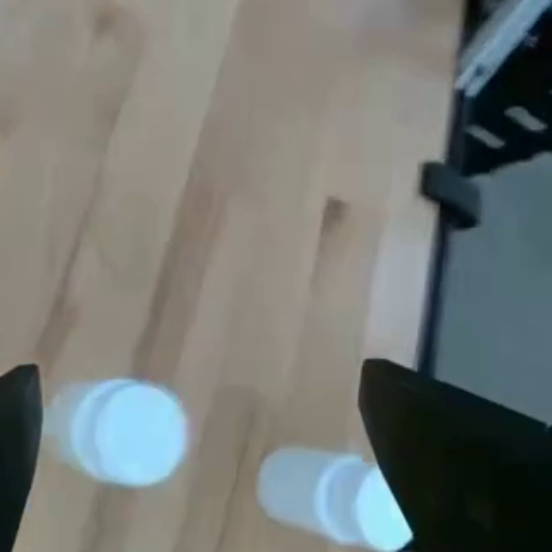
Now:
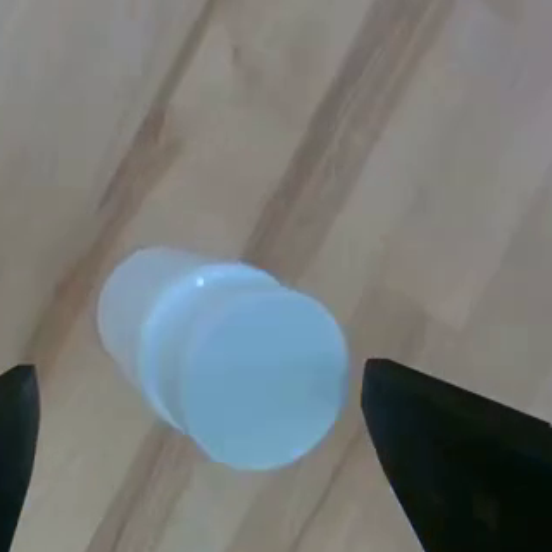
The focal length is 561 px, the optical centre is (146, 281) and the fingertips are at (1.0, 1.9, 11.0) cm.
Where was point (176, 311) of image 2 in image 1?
[91, 405]
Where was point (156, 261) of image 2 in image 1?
[74, 389]
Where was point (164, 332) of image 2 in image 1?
[87, 420]
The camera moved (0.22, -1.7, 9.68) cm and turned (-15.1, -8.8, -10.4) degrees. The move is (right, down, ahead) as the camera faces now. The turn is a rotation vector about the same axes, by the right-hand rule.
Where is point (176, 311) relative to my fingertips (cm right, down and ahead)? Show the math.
Same point in image 1: (91, 405)
Lens distortion: small
Corrected for the turn = (91, 405) rotated by (15.1, 8.8, 10.4) degrees = (170, 252)
Parallax in y = 252 - 311 = -59 px
Pixels from centre = 252 - 281 = -29 px
Depth = (focal length * move down - pixels from centre * move ahead) / parallax = (561 * (-1.7) - (-29) * 9.68) / (-59) = (-953.7 - (-280.72)) / (-59) = -672.98 / (-59) = 11.4 cm
Right of the camera = (x - centre x) * depth / focal length = (176 - 146) * 11.4 / 561 = 0.6 cm
Down from the camera = (y - centre y) * depth / focal length = (311 - 281) * 11.4 / 561 = 0.6 cm
From the fingertips = (right, down, depth) - fingertips = (0.6, 0.6, 11.4) - (1.0, 1.9, 11.0) = (-0.4, -1.3, 0.4) cm
If I closed now, would that point be between the fingertips? maybe
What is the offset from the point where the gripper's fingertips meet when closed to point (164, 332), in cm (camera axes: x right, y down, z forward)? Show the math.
Same point in image 1: (87, 420)
Lens distortion: small
Corrected for the turn = (87, 420) rotated by (15.1, 8.8, 10.4) degrees = (164, 265)
Parallax in y = 265 - 332 = -67 px
Pixels from centre = 265 - 281 = -16 px
Depth = (focal length * move down - pixels from centre * move ahead) / parallax = (561 * (-1.7) - (-16) * 9.68) / (-67) = (-953.7 - (-154.88)) / (-67) = -798.82 / (-67) = 11.9 cm
Right of the camera = (x - centre x) * depth / focal length = (164 - 146) * 11.9 / 561 = 0.4 cm
Down from the camera = (y - centre y) * depth / focal length = (332 - 281) * 11.9 / 561 = 1.1 cm
From the fingertips = (right, down, depth) - fingertips = (0.4, 1.1, 11.9) - (1.0, 1.9, 11.0) = (-0.6, -0.8, 0.9) cm
If I closed now, would that point be between the fingertips? maybe
